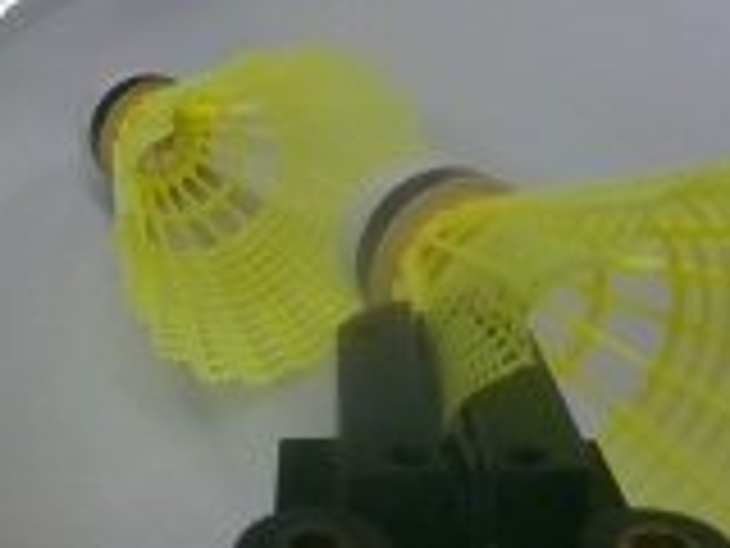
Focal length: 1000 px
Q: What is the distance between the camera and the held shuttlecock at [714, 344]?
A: 142 mm
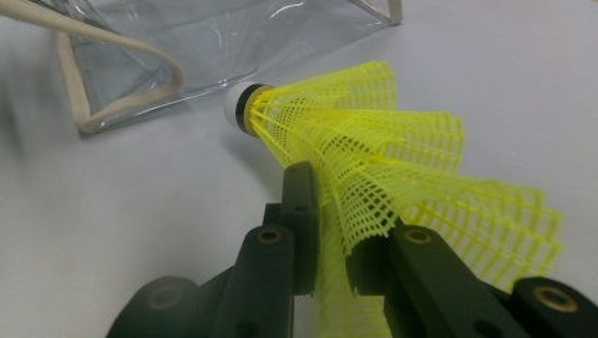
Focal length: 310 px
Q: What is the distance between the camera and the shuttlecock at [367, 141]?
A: 101 mm
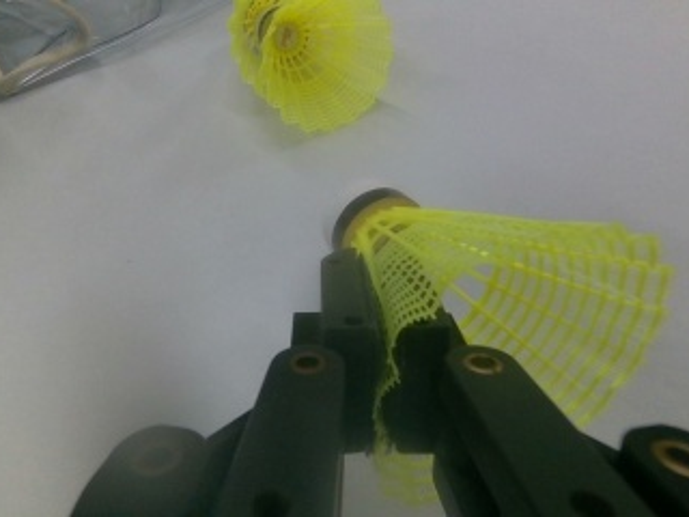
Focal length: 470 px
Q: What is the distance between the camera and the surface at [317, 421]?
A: 59 mm
